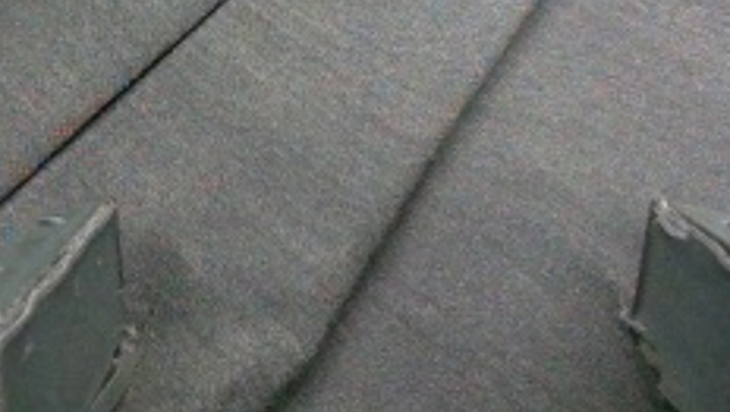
**How far does pixel (674,350) lie from the point of view of this shot in centimetres?**
Roughly 8.3 centimetres

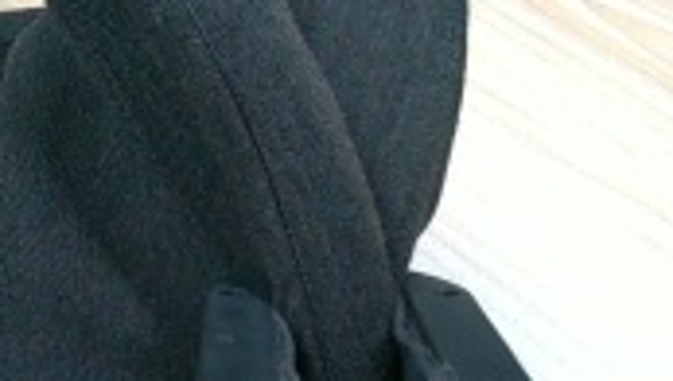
**How far does pixel (13,231) lie from the point of view of this shot in centimetres?**
Roughly 14.9 centimetres

